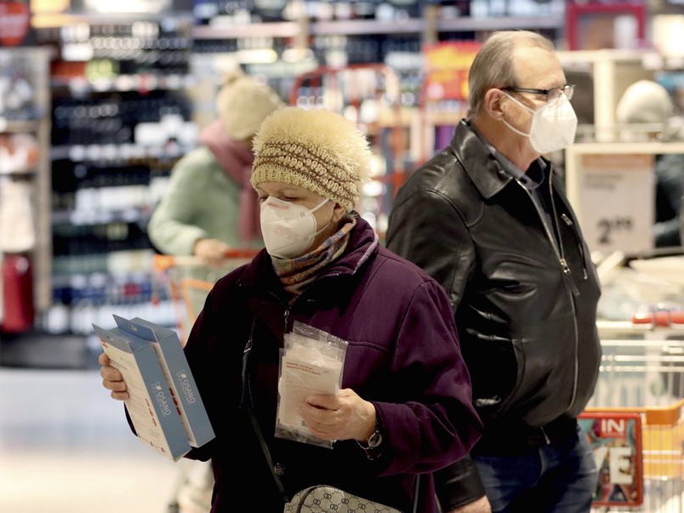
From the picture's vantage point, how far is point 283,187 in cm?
421

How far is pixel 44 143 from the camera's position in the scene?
60.2ft

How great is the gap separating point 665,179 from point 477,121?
566cm

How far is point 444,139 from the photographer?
1920 cm

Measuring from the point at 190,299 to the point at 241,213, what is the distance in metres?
1.28

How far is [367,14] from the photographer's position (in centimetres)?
2311

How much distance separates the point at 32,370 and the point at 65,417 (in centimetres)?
354

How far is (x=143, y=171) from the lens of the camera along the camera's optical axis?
19860 mm

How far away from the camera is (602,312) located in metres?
7.10

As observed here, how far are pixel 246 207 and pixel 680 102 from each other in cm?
1046

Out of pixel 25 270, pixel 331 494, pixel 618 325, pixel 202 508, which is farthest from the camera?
pixel 25 270

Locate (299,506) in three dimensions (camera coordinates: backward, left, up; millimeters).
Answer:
(-4039, 73, -431)

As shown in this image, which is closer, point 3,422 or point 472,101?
point 472,101

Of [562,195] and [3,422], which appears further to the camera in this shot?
[3,422]

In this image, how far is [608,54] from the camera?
9.36 m

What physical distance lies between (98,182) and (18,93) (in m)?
1.47

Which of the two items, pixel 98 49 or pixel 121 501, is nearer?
pixel 121 501

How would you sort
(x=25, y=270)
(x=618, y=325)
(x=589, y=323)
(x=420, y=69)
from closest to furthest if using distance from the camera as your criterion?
(x=589, y=323)
(x=618, y=325)
(x=25, y=270)
(x=420, y=69)

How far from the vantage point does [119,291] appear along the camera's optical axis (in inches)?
777

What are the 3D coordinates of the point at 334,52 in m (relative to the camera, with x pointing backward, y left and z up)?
(-23.05, 0.07, 2.01)

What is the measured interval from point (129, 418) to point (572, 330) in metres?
1.15

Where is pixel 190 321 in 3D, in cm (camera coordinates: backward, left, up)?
(-963, 62, -27)

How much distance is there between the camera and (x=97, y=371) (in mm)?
18782
